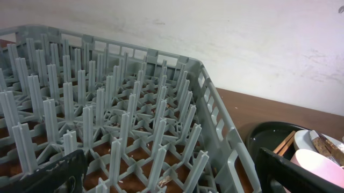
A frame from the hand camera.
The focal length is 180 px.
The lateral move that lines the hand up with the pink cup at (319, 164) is 23.5 cm to the right.
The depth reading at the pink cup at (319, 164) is 27.4 cm.
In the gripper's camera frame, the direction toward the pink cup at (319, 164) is down.
